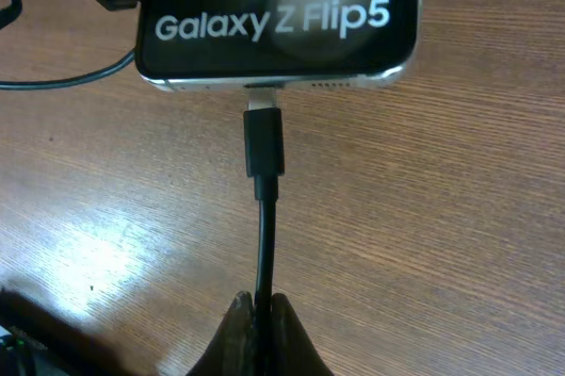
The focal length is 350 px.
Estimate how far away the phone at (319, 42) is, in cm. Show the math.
True size ≈ 6.9 cm
Endpoints: (138, 42), (417, 42)
Size in pixels = 417 - 138 = 279 px
Distance from the camera = focal length · true size / size in pixels = 350 · 6.9 / 279 = 8.7 cm
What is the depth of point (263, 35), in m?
0.083
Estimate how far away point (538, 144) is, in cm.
18.3
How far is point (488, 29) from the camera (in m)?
0.197
